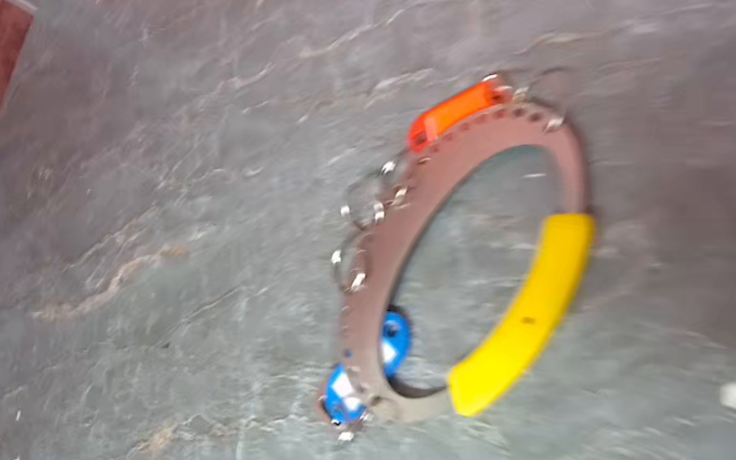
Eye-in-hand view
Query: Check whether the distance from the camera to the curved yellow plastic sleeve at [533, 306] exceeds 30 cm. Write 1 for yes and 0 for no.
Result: 0
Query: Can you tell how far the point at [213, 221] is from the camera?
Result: I'd estimate 33.3 cm.
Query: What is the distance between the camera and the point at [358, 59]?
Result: Close to 29.6 cm.
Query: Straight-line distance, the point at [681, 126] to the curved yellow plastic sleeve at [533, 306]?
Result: About 8.1 cm apart.
